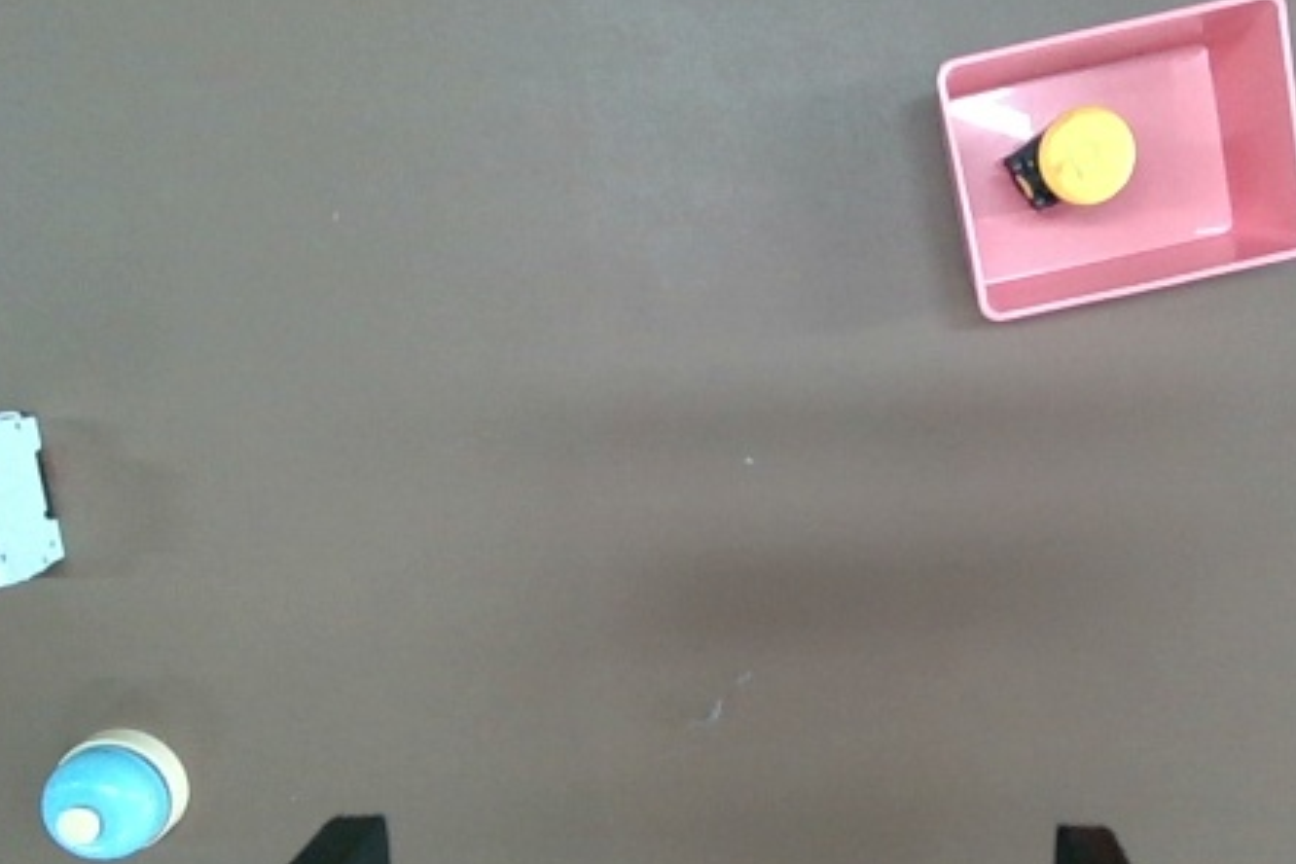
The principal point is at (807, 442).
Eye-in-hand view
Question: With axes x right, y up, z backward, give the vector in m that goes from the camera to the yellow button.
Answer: (0.113, 0.119, -0.453)

